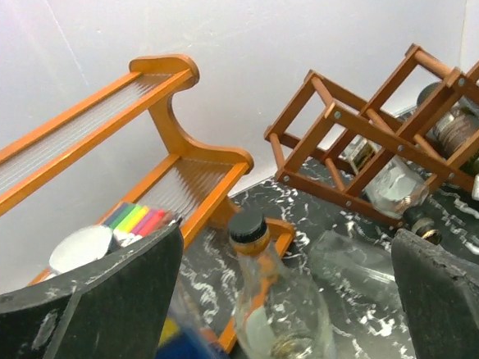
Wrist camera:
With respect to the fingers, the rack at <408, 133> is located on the right.
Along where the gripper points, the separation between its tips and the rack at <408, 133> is 271 millimetres.
